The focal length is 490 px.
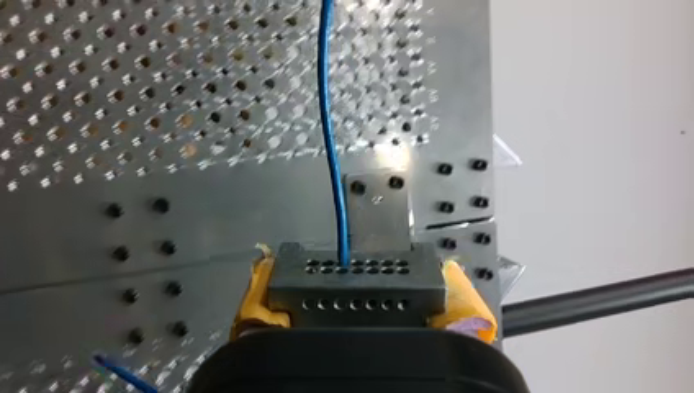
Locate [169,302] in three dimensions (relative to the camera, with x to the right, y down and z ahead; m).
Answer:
(-0.128, 0.066, 0.353)

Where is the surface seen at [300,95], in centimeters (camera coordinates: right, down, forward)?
(-3.5, -8.2, 35.3)

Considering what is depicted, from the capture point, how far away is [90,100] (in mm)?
324

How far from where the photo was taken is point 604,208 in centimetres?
46.2

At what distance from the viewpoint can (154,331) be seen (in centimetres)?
35.4

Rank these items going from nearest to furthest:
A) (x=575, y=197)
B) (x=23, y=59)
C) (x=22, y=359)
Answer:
(x=23, y=59)
(x=22, y=359)
(x=575, y=197)

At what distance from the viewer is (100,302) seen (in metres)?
0.343

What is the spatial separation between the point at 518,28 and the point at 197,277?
1.049 ft

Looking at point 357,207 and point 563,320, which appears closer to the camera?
point 357,207

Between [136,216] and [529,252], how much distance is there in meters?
0.336

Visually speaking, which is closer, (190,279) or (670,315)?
(190,279)

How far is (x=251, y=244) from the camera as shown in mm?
361

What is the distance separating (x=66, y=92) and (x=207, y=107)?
0.286ft

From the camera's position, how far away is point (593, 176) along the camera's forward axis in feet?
1.479

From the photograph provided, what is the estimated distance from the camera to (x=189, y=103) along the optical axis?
337 millimetres

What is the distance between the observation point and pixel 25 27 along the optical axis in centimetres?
30.9

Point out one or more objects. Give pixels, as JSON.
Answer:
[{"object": "connector", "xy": [356, 284]}]

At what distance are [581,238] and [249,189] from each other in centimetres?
31.3
